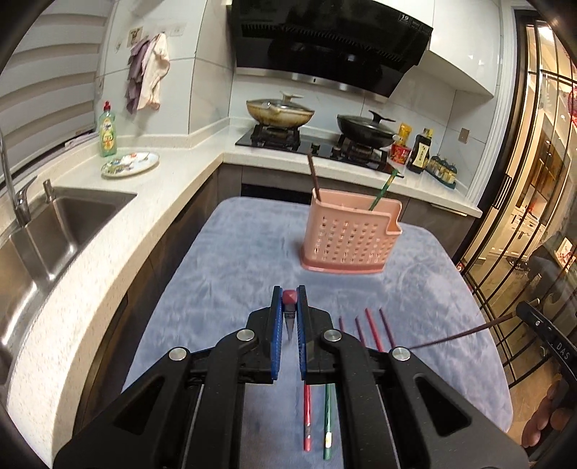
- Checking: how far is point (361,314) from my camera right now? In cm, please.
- 35.7 cm
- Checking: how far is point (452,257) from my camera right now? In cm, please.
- 109.0 cm
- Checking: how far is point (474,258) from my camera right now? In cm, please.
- 93.2 cm
